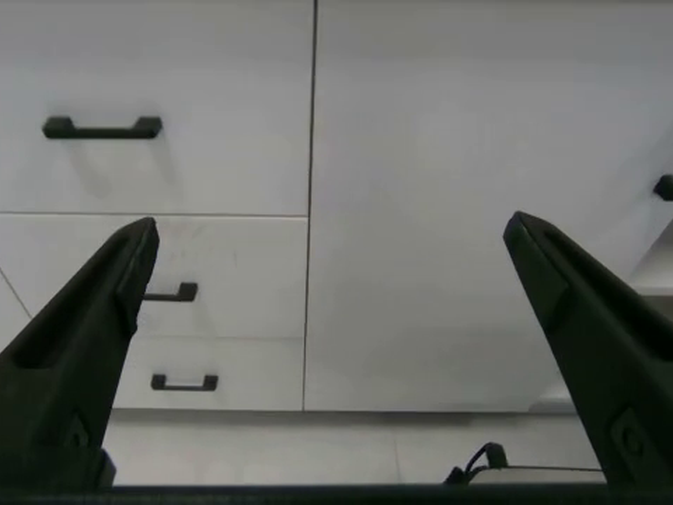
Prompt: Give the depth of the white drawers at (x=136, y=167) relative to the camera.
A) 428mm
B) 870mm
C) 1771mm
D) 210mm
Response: A

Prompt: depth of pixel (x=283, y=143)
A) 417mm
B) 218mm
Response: A

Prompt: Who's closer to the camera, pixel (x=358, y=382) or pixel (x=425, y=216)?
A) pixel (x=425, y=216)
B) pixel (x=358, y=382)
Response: A

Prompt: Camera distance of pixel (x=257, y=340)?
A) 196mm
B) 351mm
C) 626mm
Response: C

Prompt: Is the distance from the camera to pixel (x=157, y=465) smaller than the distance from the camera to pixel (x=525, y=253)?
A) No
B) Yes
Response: A

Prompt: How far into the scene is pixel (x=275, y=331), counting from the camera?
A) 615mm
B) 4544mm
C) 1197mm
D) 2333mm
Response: A

